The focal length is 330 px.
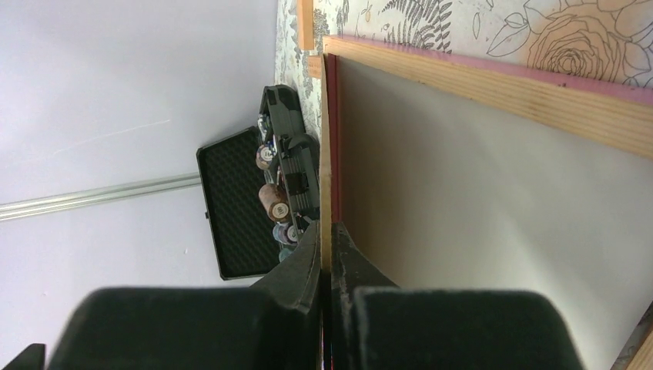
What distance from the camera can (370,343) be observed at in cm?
3.1

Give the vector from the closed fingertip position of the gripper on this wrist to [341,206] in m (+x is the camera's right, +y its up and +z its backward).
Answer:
(0.014, -0.002, -0.233)

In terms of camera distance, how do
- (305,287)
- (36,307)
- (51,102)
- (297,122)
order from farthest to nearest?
(36,307) → (51,102) → (297,122) → (305,287)

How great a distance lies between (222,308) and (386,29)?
0.268 metres

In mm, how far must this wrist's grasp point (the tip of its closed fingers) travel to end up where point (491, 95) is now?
103

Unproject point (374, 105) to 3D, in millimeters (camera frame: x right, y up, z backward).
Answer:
(38, 71, -285)

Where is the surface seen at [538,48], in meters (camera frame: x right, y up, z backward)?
(0.092, 0.062, -0.145)

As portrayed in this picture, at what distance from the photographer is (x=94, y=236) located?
2.626 ft

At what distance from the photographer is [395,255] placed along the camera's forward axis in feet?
0.958

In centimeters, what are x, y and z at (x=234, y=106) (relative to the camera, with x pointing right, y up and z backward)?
(-21.3, 18.4, -74.6)

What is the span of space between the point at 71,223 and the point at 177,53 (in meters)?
0.528

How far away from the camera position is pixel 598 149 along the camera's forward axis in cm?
12.1

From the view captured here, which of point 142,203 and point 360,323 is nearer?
point 360,323

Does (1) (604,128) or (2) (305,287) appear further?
(1) (604,128)

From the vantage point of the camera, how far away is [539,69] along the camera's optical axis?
0.478ft

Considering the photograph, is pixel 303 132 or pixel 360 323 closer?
pixel 360 323

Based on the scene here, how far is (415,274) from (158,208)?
78.9cm

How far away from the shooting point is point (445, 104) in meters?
0.202

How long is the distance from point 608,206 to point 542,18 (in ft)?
0.268

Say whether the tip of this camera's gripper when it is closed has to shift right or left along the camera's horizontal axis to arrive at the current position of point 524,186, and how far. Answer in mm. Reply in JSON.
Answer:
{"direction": "right", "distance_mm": 93}

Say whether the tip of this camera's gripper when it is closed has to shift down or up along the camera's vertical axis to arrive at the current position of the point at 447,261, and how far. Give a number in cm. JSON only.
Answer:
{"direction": "down", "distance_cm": 3.2}

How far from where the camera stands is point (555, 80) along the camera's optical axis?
0.134 m

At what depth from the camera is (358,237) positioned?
1.171 ft

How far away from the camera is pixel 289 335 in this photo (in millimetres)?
48

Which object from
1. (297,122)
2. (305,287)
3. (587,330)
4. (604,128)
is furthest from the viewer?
(297,122)

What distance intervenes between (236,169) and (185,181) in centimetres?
21.9

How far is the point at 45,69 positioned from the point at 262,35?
1.168ft
